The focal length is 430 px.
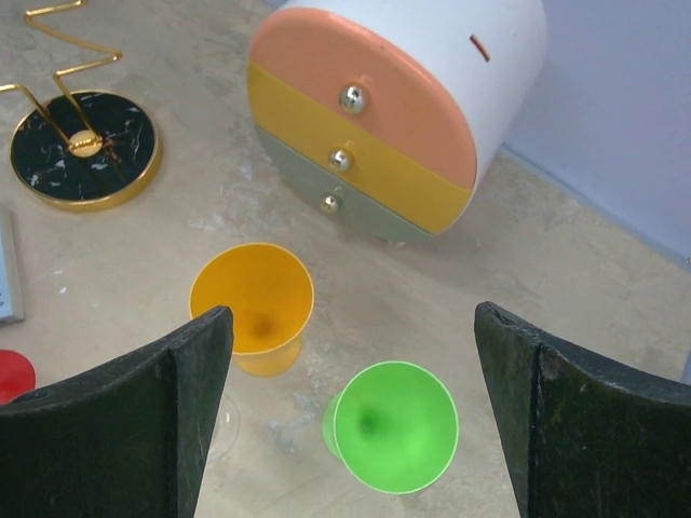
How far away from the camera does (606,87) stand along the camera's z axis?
1.542ft

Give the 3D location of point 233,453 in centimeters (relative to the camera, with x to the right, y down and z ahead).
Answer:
(-11.5, 18.2, 40.5)

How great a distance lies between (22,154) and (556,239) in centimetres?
64.0

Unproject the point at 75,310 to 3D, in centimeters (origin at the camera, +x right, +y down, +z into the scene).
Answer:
(-28.6, 4.7, 43.1)

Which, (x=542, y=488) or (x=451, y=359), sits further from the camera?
(x=451, y=359)

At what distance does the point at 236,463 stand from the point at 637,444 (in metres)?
0.407

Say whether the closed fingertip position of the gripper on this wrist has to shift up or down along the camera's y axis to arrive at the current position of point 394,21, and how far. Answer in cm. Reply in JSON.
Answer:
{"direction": "up", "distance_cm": 18.1}

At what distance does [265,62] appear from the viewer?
0.347m

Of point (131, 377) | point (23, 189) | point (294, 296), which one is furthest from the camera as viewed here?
point (23, 189)

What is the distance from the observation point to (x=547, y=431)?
9.2 cm

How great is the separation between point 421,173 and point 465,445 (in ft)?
0.930

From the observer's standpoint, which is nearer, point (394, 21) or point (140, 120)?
point (394, 21)

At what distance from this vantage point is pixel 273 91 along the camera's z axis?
36.9cm

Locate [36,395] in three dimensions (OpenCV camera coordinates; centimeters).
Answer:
(-5.6, 2.3, 7.4)

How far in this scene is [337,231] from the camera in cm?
50.4

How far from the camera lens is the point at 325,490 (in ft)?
1.326

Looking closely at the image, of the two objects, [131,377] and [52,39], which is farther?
[52,39]

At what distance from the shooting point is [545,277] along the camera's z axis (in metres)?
0.522

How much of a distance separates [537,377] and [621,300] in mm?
520

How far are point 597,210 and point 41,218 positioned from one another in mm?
684

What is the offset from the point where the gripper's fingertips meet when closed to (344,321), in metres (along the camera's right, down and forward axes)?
(-0.007, 0.046, 0.317)

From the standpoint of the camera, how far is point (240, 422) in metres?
0.416

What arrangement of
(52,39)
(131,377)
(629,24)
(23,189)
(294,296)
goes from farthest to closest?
(52,39) > (23,189) > (629,24) > (294,296) > (131,377)

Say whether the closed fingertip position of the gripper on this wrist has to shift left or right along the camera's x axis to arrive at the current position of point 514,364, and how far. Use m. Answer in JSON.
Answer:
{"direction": "right", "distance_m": 0.044}

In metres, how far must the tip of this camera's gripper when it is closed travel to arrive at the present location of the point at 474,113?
0.212

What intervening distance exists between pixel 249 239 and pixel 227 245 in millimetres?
26

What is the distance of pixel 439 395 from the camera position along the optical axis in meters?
0.295
